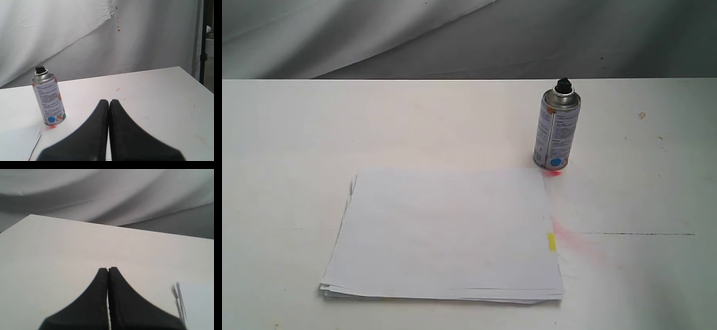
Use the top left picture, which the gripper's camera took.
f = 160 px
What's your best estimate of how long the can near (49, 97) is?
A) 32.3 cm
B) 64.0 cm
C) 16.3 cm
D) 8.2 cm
C

